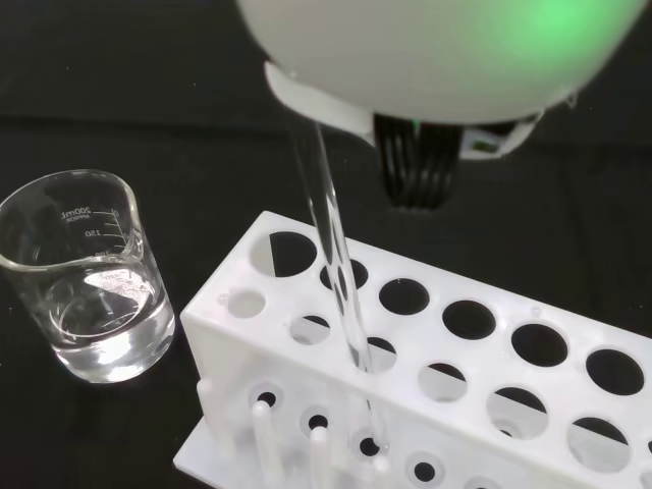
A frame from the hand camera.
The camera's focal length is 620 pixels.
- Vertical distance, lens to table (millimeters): 300
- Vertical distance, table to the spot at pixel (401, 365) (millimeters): 90
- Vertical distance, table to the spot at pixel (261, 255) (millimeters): 76
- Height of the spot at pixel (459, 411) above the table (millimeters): 90
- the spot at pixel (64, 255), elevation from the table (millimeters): 52
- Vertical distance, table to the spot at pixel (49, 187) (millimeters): 94
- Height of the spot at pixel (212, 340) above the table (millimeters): 77
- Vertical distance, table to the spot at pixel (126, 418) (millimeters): 0
